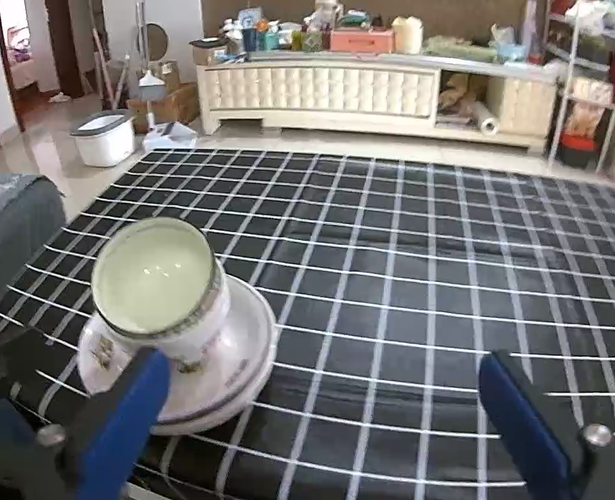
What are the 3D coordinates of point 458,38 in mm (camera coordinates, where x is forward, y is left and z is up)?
(1668, -754, 1062)

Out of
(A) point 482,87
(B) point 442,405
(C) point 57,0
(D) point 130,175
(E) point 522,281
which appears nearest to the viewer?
(B) point 442,405

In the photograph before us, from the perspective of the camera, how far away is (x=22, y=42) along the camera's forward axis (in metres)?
2.80

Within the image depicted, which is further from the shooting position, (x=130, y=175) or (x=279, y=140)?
(x=279, y=140)

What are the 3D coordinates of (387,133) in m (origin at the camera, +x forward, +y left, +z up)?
(1.821, -0.385, 0.562)

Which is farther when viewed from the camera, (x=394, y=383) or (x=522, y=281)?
(x=522, y=281)

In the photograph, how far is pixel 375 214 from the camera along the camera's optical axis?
54.7 centimetres

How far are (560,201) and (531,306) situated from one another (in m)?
0.28

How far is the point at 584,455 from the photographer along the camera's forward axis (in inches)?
2.49

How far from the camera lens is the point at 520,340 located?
1.178ft

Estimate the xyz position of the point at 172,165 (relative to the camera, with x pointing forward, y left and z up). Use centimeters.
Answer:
(69.8, 25.5, 15.7)

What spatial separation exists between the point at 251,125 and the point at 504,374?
2010mm

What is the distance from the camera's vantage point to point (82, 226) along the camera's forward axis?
55.1 cm

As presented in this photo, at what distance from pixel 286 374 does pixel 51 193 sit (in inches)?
28.70

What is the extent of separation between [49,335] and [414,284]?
1.408 feet

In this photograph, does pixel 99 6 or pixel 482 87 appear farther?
pixel 99 6

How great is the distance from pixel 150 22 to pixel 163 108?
60.4 cm

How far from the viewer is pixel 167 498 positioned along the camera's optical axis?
29.3cm

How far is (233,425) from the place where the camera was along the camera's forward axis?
12.09 inches

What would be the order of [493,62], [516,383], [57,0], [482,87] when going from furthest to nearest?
[57,0], [482,87], [493,62], [516,383]

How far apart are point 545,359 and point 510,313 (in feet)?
0.23

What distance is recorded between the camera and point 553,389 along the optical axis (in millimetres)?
307

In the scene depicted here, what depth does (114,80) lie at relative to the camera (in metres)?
1.95
